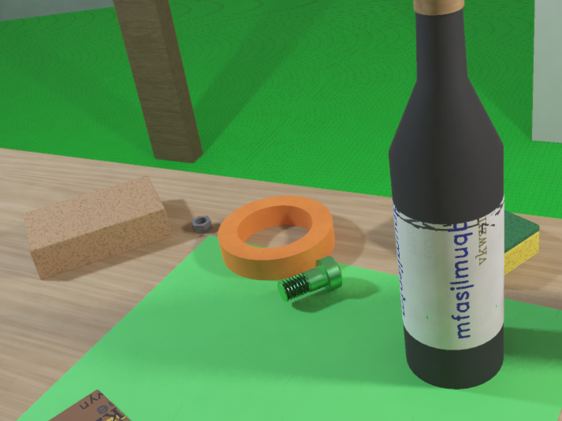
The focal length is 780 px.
Is the spot at column 281, row 94 less than 200 cm from the camera? Write 1 for yes and 0 for no.
=> 0
the depth at the bottle at column 448, row 203 in cm? Reply in plain English.
=> 50 cm, roughly.
Tell me the distance from the camera to the spot at column 132, row 3. Give it in cm. Reply in plain English.
=> It's roughly 220 cm from the lens.
Roughly how far is the bottle at column 448, row 203 from the nut at column 202, row 224 in the actual scene in cm? Reply in plain English.
=> That's roughly 38 cm.
What's the z-distance of the bolt at column 312, row 279 from the camera in cm? Reply in plain English.
=> I'd estimate 69 cm.
